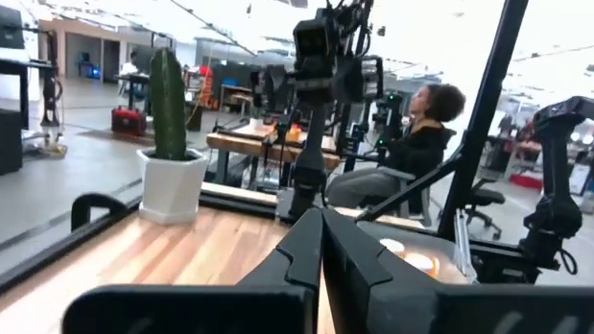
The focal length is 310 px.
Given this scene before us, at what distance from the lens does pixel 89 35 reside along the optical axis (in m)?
5.100

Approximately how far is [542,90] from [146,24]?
6.082 m

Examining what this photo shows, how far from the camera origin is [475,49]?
4444 mm

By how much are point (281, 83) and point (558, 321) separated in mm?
459

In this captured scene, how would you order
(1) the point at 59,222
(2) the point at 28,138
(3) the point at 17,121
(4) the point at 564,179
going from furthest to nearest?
(2) the point at 28,138, (3) the point at 17,121, (1) the point at 59,222, (4) the point at 564,179

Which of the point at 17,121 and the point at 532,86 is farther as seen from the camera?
the point at 532,86

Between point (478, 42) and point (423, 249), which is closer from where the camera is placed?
point (423, 249)

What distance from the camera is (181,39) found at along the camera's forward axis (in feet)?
16.324

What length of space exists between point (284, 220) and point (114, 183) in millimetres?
3029

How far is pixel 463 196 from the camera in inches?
28.85

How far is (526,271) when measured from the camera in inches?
29.89

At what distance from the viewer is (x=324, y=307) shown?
0.484 m

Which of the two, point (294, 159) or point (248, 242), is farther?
point (294, 159)

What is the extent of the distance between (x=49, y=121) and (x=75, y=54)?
1873 mm

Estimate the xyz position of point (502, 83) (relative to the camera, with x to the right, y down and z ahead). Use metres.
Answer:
(0.443, -0.181, 0.664)

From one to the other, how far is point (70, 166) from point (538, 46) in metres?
6.133

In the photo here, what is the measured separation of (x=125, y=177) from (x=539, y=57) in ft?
18.316

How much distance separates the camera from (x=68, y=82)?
5.461m

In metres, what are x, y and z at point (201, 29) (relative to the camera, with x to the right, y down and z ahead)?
(-1.515, -2.173, 4.905)

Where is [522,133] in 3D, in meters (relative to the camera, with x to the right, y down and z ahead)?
(3.518, -0.515, 4.795)

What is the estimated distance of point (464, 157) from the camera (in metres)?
0.708

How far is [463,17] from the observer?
4383mm

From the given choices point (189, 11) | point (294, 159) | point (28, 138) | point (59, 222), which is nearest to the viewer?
point (294, 159)
